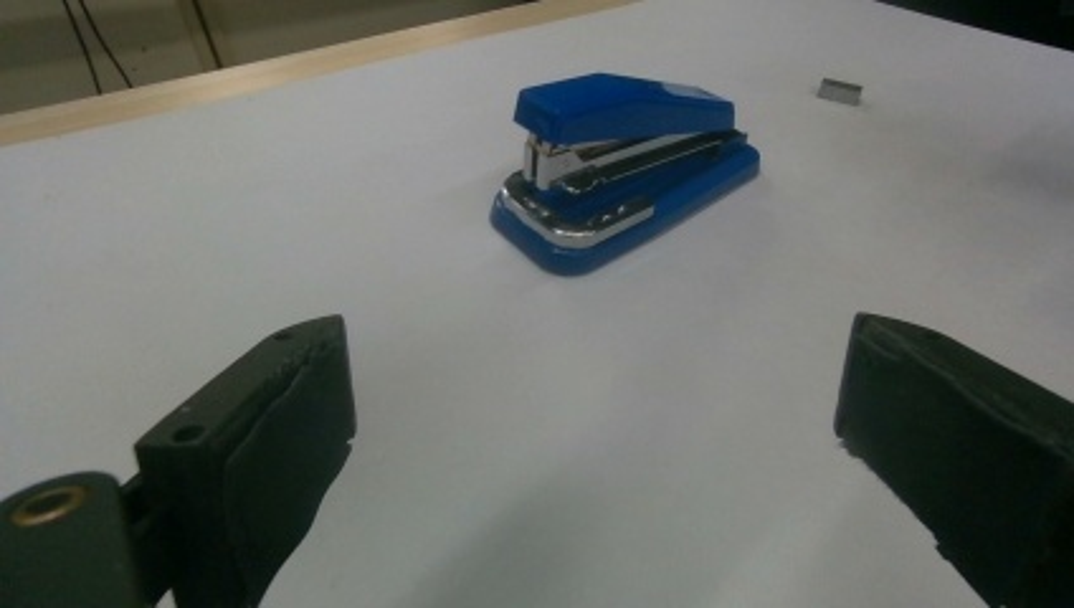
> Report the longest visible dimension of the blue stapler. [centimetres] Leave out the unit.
10.7
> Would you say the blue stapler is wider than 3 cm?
Yes.
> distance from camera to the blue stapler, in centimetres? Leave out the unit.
23.1
